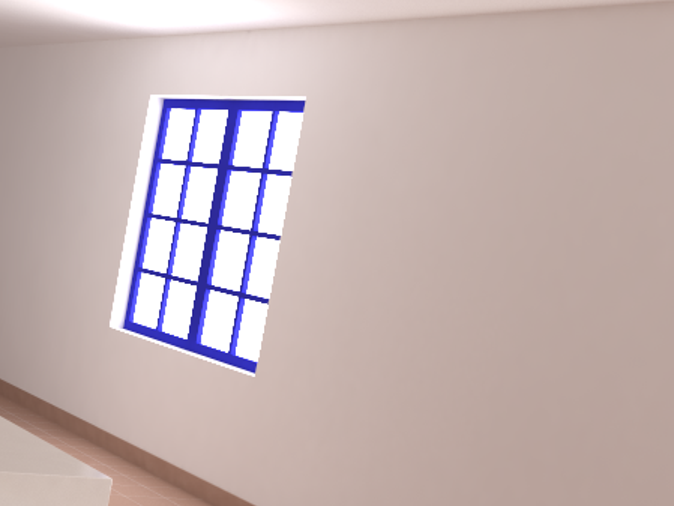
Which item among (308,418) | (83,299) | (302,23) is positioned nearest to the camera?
(308,418)

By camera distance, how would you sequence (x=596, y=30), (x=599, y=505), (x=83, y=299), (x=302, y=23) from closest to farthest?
(x=599, y=505) → (x=596, y=30) → (x=302, y=23) → (x=83, y=299)

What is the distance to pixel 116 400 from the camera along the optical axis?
25.9ft

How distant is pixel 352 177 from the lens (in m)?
6.30

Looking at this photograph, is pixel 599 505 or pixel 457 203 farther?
pixel 457 203

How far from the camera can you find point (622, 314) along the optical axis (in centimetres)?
482

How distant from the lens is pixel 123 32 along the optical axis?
27.0 ft

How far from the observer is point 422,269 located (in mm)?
5773

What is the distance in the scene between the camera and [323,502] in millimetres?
6087

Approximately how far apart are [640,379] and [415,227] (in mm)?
1473

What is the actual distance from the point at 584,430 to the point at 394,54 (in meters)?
2.13

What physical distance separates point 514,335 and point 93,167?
416 cm

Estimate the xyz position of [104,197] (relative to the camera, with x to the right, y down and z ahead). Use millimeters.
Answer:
(-1475, -349, 8435)

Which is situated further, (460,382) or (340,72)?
(340,72)

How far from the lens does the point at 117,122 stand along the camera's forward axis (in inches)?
332

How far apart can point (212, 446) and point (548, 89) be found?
2.76 m

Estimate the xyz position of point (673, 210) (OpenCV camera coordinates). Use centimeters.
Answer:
(118, -14, 471)

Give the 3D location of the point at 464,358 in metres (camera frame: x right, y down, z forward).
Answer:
(0.52, 0.43, 5.47)

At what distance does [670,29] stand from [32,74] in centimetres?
594

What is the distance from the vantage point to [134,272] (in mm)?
8162

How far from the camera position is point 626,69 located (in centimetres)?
500

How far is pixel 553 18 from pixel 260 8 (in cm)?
171

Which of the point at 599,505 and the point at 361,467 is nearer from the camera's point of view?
the point at 599,505
